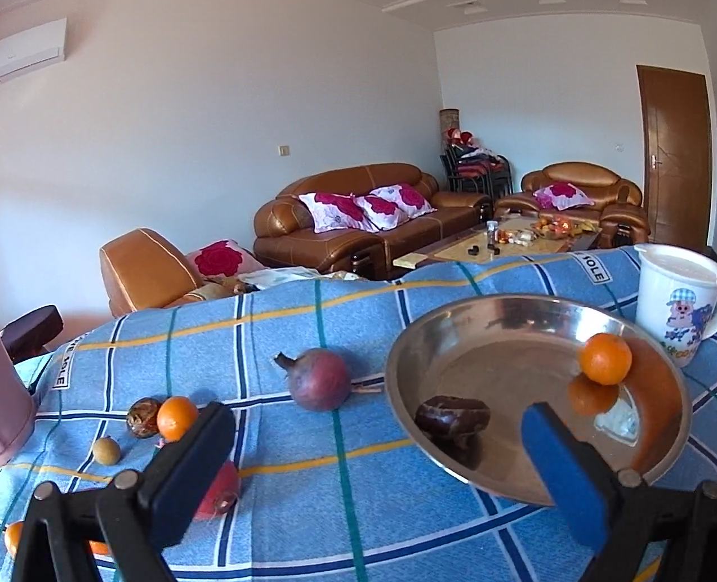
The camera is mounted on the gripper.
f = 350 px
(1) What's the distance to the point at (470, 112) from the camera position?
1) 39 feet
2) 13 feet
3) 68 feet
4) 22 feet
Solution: 2) 13 feet
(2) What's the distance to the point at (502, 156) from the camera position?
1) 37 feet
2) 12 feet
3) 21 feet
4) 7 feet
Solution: 2) 12 feet
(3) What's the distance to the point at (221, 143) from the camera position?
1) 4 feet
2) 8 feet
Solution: 2) 8 feet
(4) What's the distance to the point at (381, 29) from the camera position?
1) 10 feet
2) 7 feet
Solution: 1) 10 feet
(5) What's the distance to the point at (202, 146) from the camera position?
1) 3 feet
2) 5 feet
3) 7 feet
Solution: 3) 7 feet
